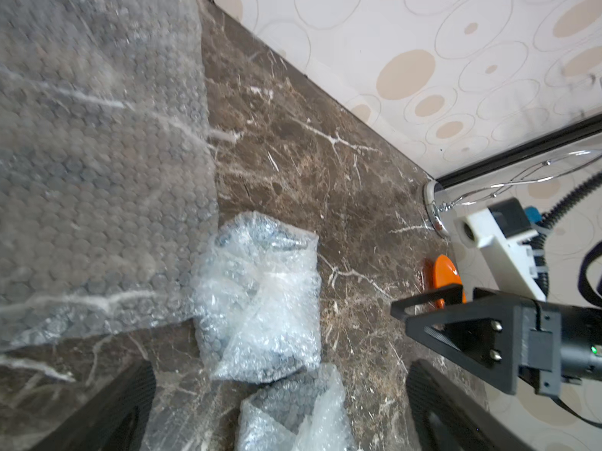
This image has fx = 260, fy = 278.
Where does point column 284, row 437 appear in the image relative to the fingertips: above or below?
Point column 284, row 437 appears below the fingertips in the image.

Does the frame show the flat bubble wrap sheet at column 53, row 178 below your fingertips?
No.

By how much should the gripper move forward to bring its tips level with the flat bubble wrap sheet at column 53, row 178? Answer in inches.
About 4.8 inches.

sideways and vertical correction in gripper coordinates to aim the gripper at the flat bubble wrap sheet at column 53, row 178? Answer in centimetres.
Go 16.6 centimetres left and 3.4 centimetres up.

